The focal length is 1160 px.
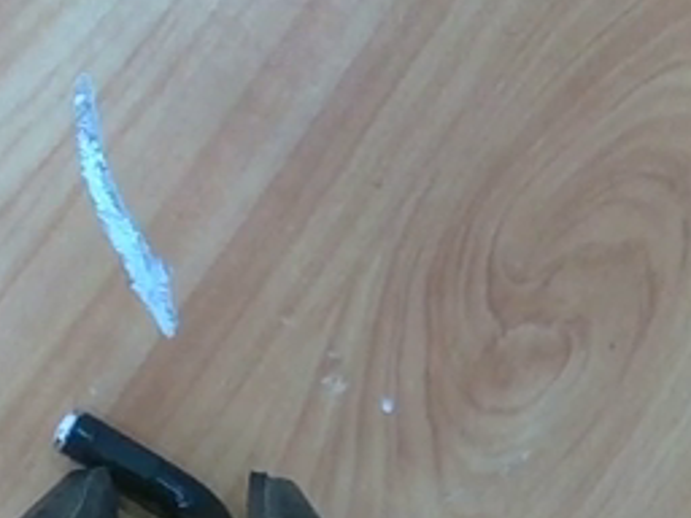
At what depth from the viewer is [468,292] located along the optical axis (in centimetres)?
15.7

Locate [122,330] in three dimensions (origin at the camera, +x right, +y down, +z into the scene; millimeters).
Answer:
(-29, 9, 149)

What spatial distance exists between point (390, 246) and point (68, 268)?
0.04 meters

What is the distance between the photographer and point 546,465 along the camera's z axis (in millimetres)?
158

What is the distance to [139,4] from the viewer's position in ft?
0.49

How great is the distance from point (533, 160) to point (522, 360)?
0.03m

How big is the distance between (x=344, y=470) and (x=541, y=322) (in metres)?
0.03

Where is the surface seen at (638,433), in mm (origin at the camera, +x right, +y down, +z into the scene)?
(39, 24, 161)

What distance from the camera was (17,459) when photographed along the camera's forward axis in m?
0.15

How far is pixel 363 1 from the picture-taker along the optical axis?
0.15m

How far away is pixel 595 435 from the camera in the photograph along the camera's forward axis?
16.0 centimetres

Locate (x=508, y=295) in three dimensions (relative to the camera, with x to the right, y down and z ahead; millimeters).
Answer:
(21, 5, 158)

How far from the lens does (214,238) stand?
15.1 cm

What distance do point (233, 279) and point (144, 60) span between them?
30mm

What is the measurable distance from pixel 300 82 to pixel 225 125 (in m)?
0.01

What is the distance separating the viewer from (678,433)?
6.36 inches

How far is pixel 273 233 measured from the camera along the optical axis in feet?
0.50

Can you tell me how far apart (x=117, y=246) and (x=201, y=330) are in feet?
0.05
